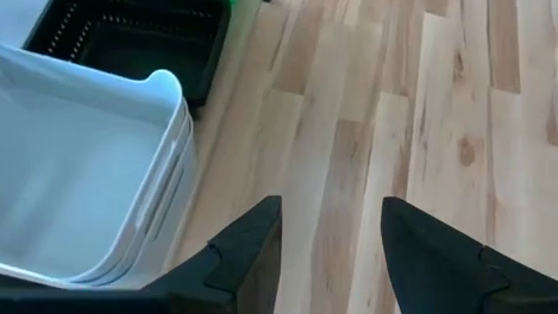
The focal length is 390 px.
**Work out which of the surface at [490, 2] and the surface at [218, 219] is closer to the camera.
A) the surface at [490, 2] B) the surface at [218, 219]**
B

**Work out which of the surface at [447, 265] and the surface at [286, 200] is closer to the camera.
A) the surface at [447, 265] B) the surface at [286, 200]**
A

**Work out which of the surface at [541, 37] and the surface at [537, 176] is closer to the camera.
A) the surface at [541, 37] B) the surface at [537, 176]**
B

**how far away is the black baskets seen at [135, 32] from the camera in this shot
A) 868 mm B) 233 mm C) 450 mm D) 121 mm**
C

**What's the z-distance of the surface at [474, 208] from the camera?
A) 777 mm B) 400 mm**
B

